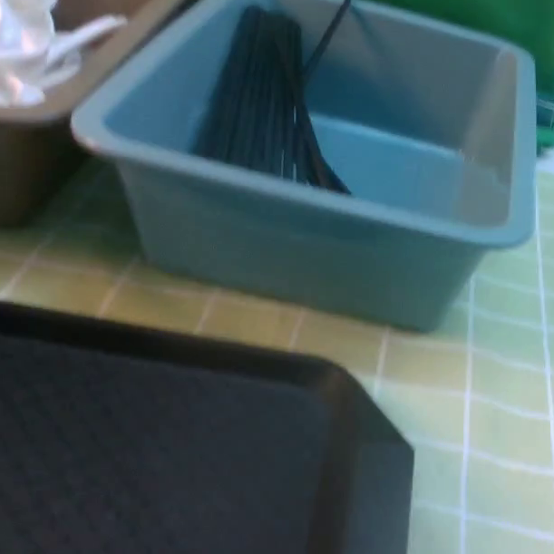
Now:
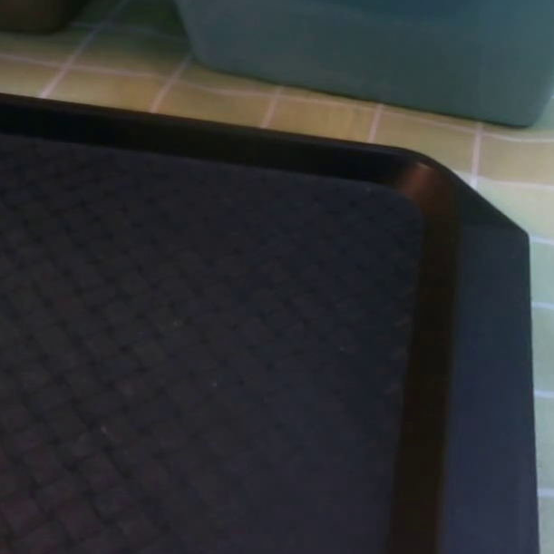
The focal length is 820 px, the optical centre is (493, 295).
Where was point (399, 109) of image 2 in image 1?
[319, 312]
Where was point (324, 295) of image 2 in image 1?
[237, 491]
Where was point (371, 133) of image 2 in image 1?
[292, 338]
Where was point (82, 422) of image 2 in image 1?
out of view
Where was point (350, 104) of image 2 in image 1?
[277, 307]
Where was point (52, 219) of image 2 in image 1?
[8, 415]
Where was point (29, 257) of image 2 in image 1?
out of view
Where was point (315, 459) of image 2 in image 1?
out of view
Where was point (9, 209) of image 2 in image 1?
out of view
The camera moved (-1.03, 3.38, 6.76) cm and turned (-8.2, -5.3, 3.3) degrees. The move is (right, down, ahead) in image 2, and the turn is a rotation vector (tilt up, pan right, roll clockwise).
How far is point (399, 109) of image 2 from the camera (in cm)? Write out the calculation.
Match in image 1: (319, 312)
Lens distortion: small
Without the rotation = (319, 312) rotated by (8.2, 5.3, -3.3) degrees = (394, 203)
Shift in y = 203 - 109 = 94 px
Pixels from centre = 203 - 295 = -92 px
Depth = (focal length * move down - pixels from centre * move ahead) / shift = (820 * 3.38 - (-92) * 6.76) / 94 = (2771.6 - (-621.92)) / 94 = 3393.52 / 94 = 36.1 cm
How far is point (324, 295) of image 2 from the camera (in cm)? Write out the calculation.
Match in image 1: (237, 491)
Lens distortion: small
Without the rotation = (237, 491) rotated by (8.2, 5.3, -3.3) degrees = (331, 379)
Shift in y = 379 - 295 = 84 px
Pixels from centre = 379 - 295 = 84 px
Depth = (focal length * move down - pixels from centre * move ahead) / shift = (820 * 3.38 - 84 * 6.76) / 84 = (2771.6 - 567.84) / 84 = 2203.76 / 84 = 26.2 cm
